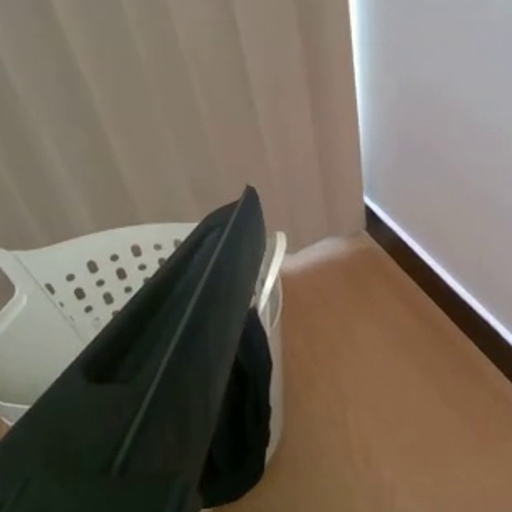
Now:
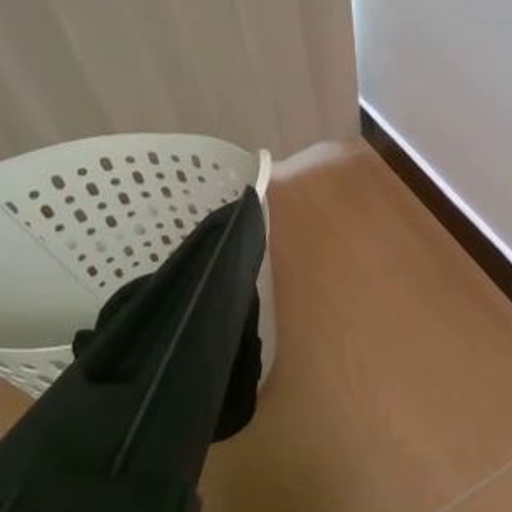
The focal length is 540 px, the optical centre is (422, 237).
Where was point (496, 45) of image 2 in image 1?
[484, 144]
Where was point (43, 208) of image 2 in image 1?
[77, 290]
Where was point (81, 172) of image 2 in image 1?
[113, 258]
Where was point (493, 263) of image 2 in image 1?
[490, 343]
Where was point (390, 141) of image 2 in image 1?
[392, 234]
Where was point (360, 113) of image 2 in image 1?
[365, 209]
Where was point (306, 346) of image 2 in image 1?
[312, 424]
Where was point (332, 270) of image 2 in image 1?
[338, 352]
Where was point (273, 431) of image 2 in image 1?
[277, 509]
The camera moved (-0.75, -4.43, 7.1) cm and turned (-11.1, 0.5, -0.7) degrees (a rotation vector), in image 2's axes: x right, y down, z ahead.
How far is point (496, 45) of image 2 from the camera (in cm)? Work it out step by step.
Same point in image 1: (484, 144)
Lens distortion: small
With the camera's turn undone = (484, 144) rotated by (11.1, -0.5, 0.7) degrees = (484, 32)
Parallax in y = 32 − 45 = -13 px
Pixels from centre = 32 − 237 = -205 px
Depth = (focal length × move down − pixels from centre × move ahead) ÷ parallax = (540 × (-4.43) − (-205) × 7.1) ÷ (-13) = (-2392.2 − (-1455.5)) ÷ (-13) = -936.7 ÷ (-13) = 72.1 cm
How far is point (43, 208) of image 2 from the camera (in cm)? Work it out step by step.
Same point in image 1: (77, 290)
Lens distortion: too large to triangulate
Depth ≈ 76.9 cm
